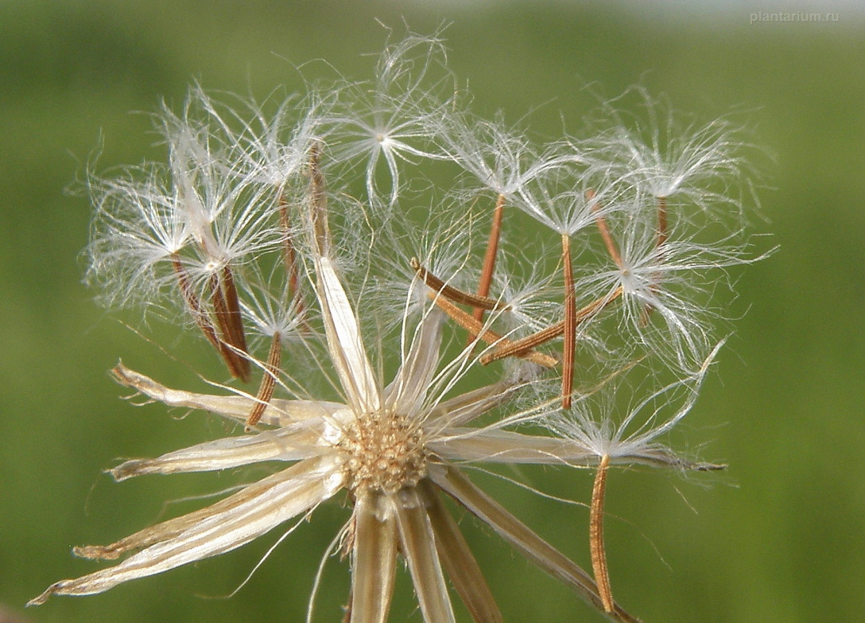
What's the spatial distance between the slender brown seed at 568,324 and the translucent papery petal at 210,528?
0.7 inches
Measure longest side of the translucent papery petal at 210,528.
0.5 inches
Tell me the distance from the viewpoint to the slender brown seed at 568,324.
2.0 inches
